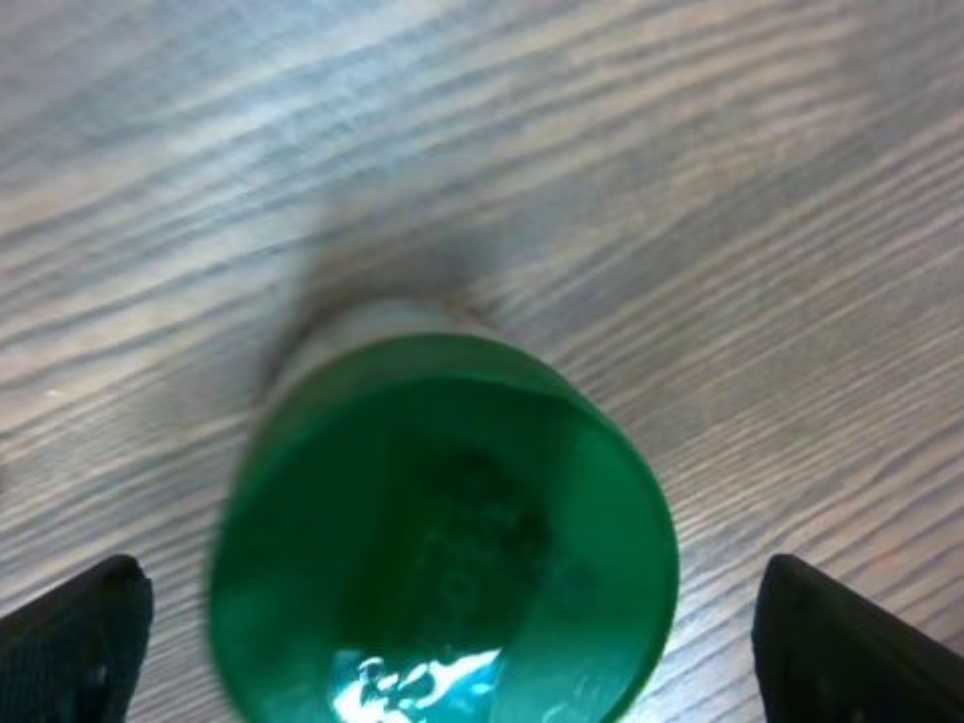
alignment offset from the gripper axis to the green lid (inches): right by 0.1 and up by 0.5
